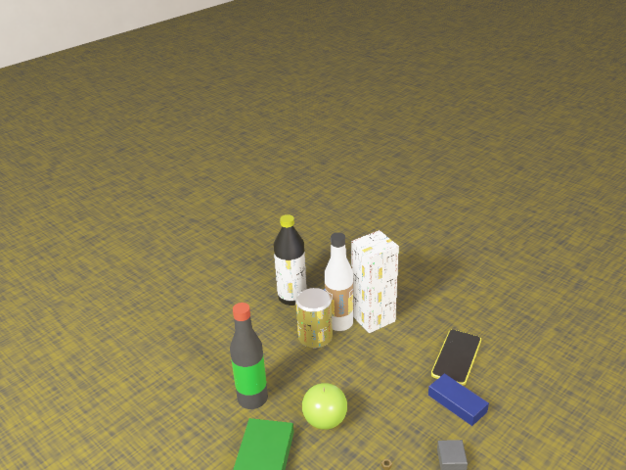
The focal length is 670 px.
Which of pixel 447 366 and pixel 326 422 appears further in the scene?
pixel 447 366

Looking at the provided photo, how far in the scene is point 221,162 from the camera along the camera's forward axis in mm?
2120

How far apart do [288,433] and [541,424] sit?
0.470 meters

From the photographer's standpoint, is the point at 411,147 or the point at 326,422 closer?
the point at 326,422

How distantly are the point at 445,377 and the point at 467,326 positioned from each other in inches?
7.52

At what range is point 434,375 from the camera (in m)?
1.334

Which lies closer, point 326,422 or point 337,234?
point 326,422

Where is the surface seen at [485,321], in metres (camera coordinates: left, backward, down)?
(-0.381, -1.468, 0.191)

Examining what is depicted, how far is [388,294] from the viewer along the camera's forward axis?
1.421 meters

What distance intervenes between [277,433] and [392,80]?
175.4cm

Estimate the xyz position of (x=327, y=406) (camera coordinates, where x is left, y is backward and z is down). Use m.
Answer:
(-0.026, -1.200, 0.309)

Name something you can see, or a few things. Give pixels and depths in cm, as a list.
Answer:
- box [375, 280]: 137.6 cm
- block [452, 454]: 115.6 cm
- phone [457, 355]: 137.4 cm
- bottle [247, 360]: 121.7 cm

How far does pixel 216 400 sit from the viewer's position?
4.303 ft

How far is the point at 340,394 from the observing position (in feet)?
4.023

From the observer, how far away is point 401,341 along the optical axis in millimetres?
1428

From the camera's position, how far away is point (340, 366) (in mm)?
1374

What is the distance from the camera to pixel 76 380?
1.372m

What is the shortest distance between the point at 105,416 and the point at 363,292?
0.568 meters
